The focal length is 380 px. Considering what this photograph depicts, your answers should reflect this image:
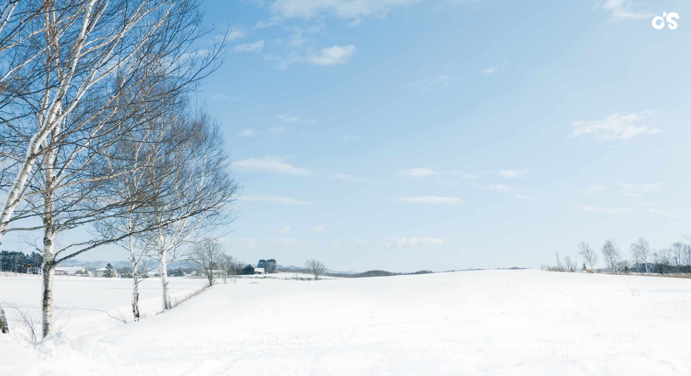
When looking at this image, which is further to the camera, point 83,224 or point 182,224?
point 182,224

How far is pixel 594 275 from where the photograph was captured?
23016 mm

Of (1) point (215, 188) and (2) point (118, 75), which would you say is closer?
(2) point (118, 75)

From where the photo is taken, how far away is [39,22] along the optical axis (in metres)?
5.36

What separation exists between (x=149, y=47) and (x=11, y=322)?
1389 cm

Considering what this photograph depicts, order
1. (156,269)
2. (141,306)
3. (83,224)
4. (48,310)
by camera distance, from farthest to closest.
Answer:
1. (141,306)
2. (156,269)
3. (48,310)
4. (83,224)

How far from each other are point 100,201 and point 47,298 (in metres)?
2.80

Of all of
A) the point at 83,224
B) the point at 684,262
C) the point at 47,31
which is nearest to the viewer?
the point at 47,31

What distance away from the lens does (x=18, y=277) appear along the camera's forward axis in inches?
2089

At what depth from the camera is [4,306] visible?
1862 centimetres

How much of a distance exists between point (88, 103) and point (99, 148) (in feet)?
5.85

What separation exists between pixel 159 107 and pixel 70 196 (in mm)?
2838

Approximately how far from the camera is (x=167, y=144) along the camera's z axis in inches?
469

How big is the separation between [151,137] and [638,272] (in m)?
85.4

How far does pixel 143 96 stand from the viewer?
16.4 ft

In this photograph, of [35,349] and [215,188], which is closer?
[35,349]

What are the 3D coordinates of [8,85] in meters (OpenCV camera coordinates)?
(-3.33, -1.02, 3.80)

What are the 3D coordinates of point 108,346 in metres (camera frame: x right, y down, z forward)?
(-4.43, 2.96, 7.18)

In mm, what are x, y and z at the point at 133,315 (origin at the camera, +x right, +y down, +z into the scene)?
(-8803, 5287, 15945)

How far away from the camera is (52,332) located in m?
7.41

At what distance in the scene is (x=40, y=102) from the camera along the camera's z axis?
5285 mm

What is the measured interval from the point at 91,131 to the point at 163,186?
5170mm

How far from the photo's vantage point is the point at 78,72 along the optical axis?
4.81 m
